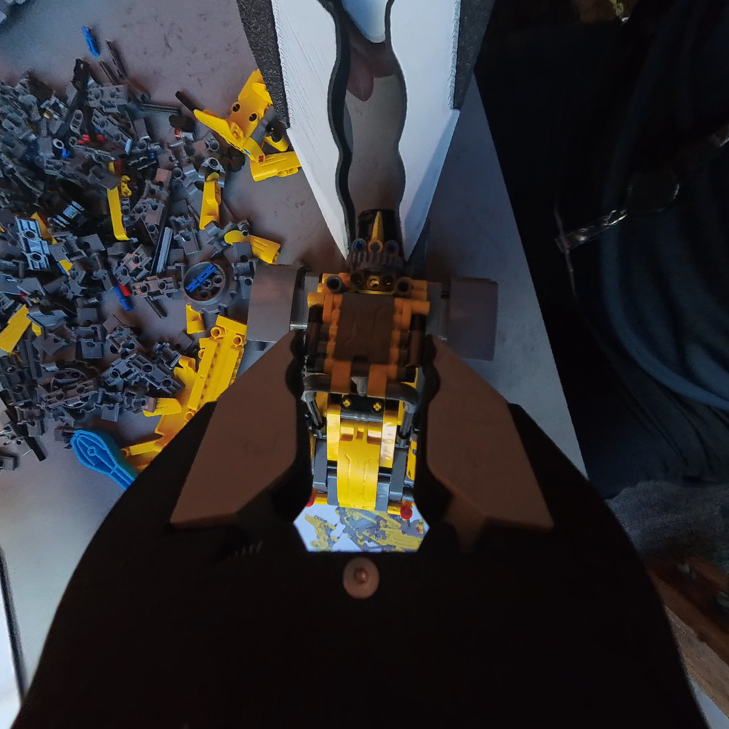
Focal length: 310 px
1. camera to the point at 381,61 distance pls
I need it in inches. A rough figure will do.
6 in.
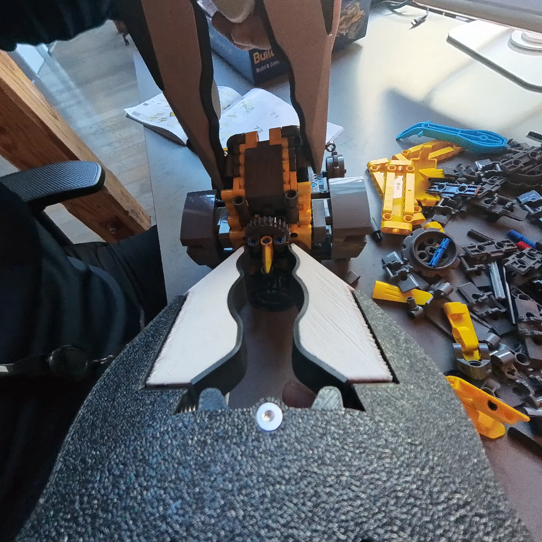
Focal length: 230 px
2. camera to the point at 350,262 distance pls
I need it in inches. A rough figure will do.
8 in.
